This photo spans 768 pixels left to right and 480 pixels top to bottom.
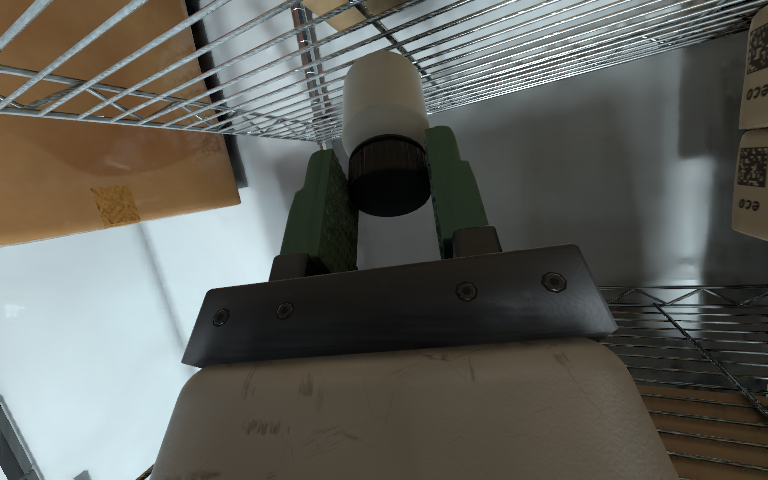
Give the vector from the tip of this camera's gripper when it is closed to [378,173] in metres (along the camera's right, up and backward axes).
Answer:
(-0.004, -0.003, 0.014)

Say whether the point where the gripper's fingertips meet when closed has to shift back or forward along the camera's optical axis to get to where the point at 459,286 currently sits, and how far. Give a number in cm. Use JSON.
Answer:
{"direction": "back", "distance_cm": 6.5}

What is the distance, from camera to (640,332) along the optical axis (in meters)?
0.471

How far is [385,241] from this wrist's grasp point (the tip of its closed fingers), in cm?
48.1

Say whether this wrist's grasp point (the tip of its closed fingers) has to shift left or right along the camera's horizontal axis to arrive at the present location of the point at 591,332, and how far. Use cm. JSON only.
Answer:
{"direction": "right", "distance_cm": 3.7}

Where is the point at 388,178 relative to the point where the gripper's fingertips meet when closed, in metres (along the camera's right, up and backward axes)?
(0.000, -0.005, 0.011)

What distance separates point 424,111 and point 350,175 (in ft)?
0.160

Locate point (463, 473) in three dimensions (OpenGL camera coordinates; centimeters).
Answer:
(1.3, -3.7, -4.5)

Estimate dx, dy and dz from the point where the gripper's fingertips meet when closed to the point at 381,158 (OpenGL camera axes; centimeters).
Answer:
(-0.2, 0.3, 1.4)

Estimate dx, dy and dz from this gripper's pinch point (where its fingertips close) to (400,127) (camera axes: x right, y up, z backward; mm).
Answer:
(6, 19, 4)

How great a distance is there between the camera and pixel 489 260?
0.065 metres

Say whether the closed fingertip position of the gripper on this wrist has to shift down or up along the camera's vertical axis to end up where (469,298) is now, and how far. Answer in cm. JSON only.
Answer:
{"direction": "down", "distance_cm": 4.2}

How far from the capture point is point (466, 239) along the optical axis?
76mm

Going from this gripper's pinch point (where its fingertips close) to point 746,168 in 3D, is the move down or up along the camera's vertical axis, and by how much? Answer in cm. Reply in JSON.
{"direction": "up", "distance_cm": 4.0}

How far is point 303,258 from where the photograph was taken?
0.085m

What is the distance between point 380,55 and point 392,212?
0.077 metres

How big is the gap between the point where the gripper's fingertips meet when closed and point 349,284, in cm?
7.2

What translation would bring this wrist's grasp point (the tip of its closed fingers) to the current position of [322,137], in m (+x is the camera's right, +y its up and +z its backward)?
(-0.109, 0.150, -0.372)

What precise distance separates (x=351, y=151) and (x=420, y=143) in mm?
33

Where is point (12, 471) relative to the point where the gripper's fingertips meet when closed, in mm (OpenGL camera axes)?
(-237, -177, -53)
